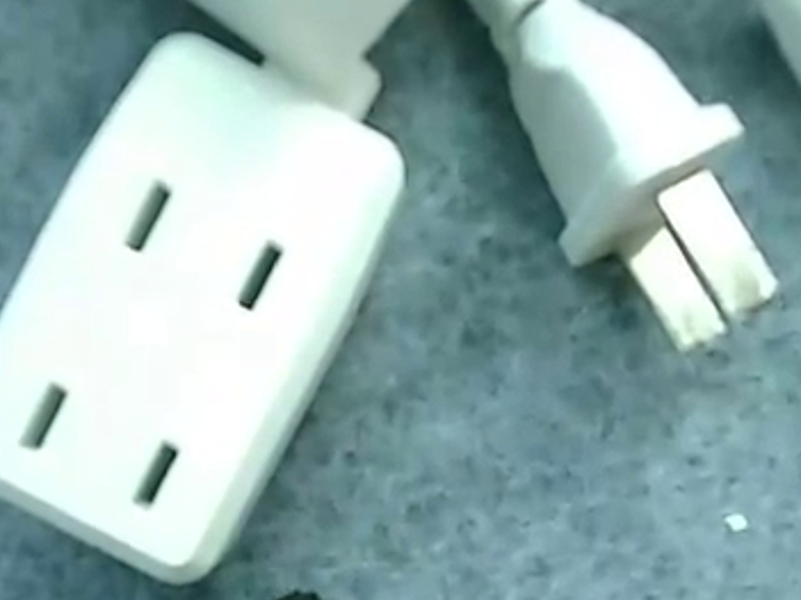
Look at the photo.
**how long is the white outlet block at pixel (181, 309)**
about 5.0 cm

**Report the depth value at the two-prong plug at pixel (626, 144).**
about 10.3 cm

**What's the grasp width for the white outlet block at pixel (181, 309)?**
about 3.1 cm

